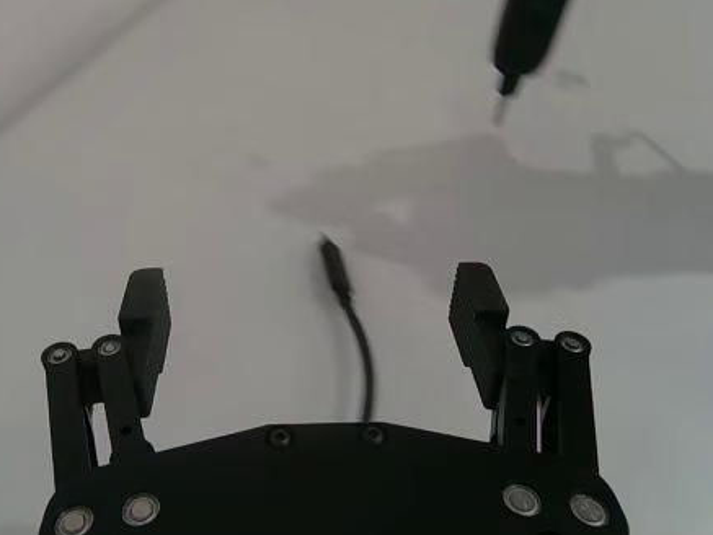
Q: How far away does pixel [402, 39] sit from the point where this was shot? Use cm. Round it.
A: 45 centimetres.
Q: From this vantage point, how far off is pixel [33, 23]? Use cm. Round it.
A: 43 centimetres.
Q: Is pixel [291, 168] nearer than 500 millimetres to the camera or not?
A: Yes.
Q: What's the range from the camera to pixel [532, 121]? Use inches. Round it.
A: 15 inches.
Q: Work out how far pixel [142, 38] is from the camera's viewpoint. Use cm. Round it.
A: 50 centimetres.
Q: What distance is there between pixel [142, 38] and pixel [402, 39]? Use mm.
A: 210 millimetres.
